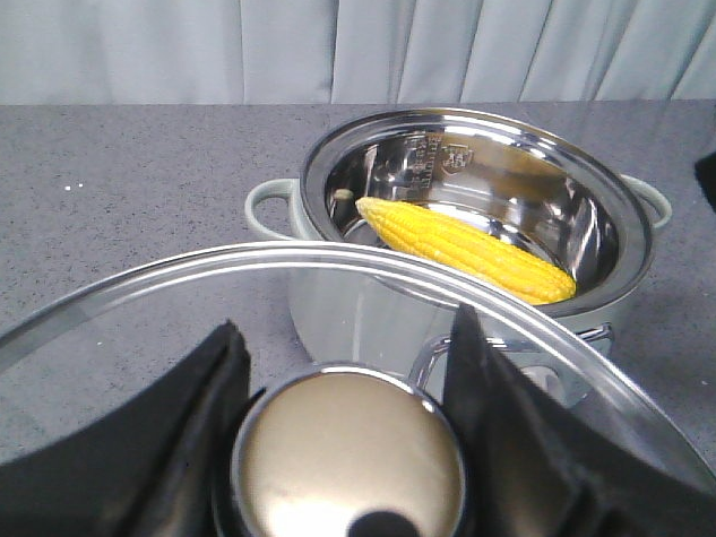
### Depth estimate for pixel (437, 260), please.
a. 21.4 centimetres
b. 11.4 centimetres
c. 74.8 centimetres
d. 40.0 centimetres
d

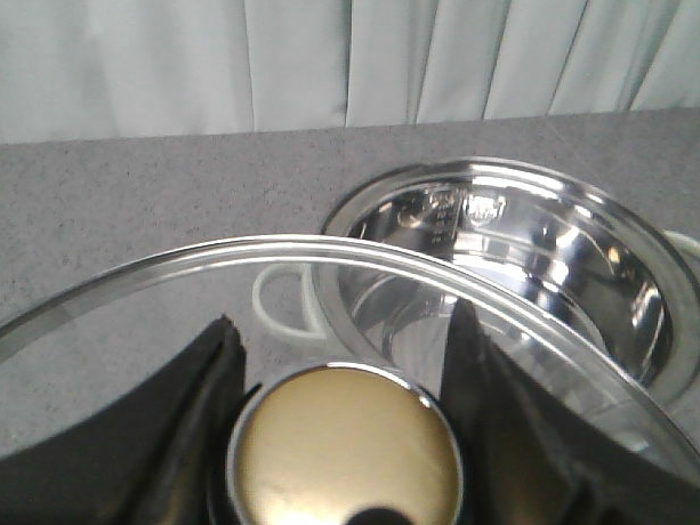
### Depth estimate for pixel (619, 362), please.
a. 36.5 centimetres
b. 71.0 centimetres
a

